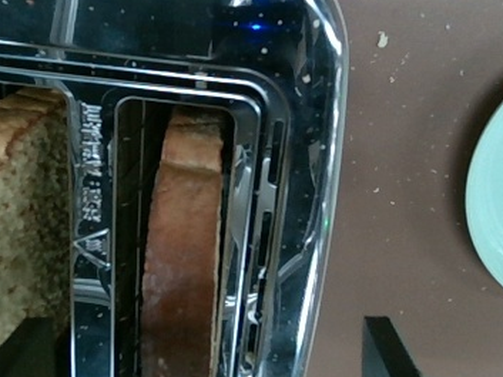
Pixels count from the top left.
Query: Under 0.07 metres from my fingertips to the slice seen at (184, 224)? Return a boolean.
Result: True
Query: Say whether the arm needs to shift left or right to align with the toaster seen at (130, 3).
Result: left
